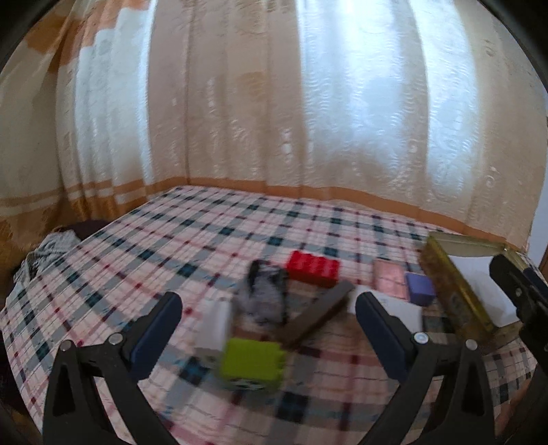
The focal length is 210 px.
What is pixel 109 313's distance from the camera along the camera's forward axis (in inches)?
6.83

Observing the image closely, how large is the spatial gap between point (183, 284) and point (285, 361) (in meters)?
0.145

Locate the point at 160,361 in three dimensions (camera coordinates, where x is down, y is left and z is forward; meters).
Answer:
(0.111, 0.094, 0.140)

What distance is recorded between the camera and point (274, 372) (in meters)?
0.117

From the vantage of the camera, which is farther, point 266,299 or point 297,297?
point 297,297

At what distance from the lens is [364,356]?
15.0 cm

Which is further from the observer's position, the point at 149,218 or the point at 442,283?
the point at 149,218

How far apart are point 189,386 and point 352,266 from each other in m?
0.240

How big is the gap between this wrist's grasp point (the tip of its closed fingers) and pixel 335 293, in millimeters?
92

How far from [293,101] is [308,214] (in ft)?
0.762

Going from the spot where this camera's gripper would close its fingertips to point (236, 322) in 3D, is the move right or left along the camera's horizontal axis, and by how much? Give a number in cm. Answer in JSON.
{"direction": "left", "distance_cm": 3.0}

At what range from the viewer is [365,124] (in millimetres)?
366

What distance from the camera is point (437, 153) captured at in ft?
1.013

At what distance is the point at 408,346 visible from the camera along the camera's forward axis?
5.7 cm

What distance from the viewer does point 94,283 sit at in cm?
20.8

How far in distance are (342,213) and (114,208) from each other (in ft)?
2.701

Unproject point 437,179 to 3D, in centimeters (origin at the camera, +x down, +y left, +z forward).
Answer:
(-12.0, -36.9, 33.5)

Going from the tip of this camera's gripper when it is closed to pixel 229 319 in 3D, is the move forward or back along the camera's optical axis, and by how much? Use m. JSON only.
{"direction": "forward", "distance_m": 0.028}

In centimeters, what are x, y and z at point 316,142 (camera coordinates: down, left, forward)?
(-18.9, -9.9, 39.4)

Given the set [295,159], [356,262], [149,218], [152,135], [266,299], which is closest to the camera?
[266,299]

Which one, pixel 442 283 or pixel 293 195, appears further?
pixel 293 195

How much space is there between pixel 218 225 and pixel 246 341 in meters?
0.250

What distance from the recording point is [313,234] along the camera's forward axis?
1.106 ft

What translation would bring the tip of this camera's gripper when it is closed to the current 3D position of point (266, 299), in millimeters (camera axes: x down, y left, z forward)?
(23, 1, 47)

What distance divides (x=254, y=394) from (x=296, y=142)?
0.427 m

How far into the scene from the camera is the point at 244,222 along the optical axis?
36.9 centimetres

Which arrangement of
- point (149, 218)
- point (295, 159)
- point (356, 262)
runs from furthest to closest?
point (295, 159), point (149, 218), point (356, 262)
